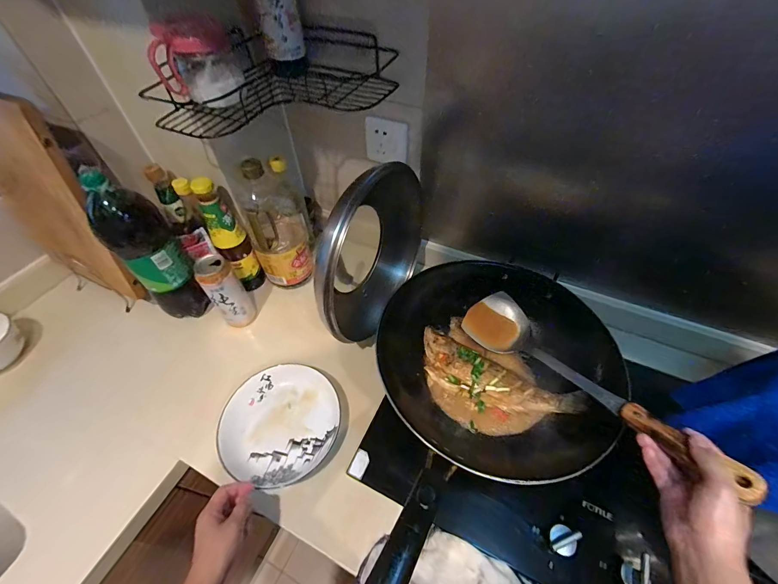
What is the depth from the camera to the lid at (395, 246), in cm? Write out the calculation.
Edge pixels: (401, 162), (338, 339)
Actual size across the view ≈ 34.0 cm
Size in pixels = √((401 − 338)² + (339 − 162)²) = 188 px
Focal length ≈ 340 px
Depth = focal length × actual size ÷ size in pixels = 340 × 34.0 ÷ 188 = 61.5 cm
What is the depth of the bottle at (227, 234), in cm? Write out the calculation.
Edge pixels: (201, 177), (254, 290)
Actual size across the view ≈ 26.1 cm
Size in pixels = √((254 − 201)² + (290 − 177)²) = 125 px
Depth = focal length × actual size ÷ size in pixels = 340 × 26.1 ÷ 125 = 71.0 cm
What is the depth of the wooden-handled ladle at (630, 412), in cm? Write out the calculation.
Edge pixels: (473, 304), (754, 506)
Actual size across the view ≈ 47.5 cm
Size in pixels = √((754 − 473)² + (506 − 304)²) = 346 px
Depth = focal length × actual size ÷ size in pixels = 340 × 47.5 ÷ 346 = 46.7 cm
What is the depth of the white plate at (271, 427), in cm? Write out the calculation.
Edge pixels: (278, 364), (278, 489)
Actual size across the view ≈ 21.5 cm
Size in pixels = 489 − 364 = 125 px
Depth = focal length × actual size ÷ size in pixels = 340 × 21.5 ÷ 125 = 58.5 cm
